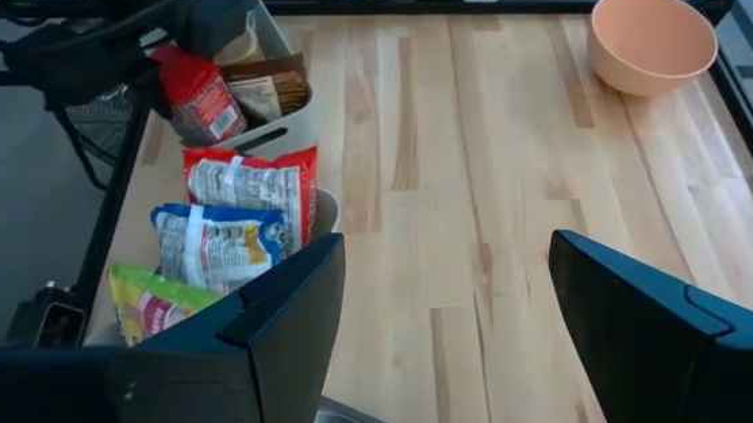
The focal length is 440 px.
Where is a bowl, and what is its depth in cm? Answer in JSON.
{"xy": [653, 42], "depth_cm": 56.9}
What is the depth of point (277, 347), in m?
0.067
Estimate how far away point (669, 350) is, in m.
0.070
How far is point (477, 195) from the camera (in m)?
0.488
